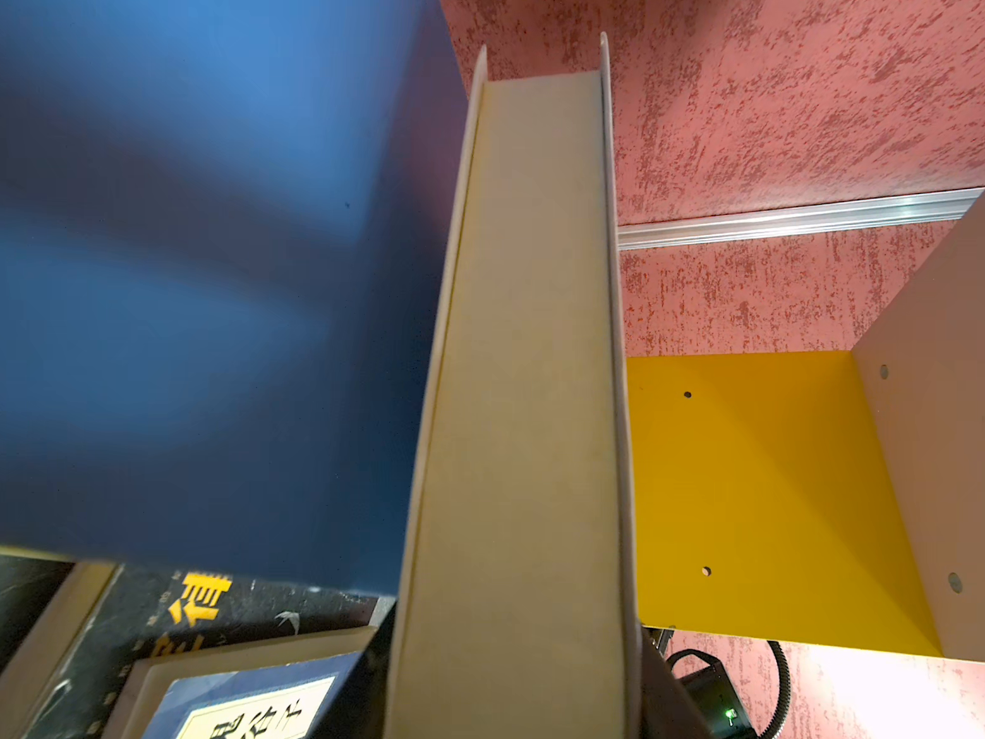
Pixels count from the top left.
how should u move the fingers to reach the blue board at (181,171) (side, height, depth)
A: 0.05 meters right; 0.08 meters up; 0.01 meters forward B: 0.05 meters left; 0.08 meters up; 0.01 meters forward C: 0.05 meters right; 0.08 meters down; 0.01 meters forward D: 0.05 meters left; 0.08 meters down; 0.01 meters forward
-> B
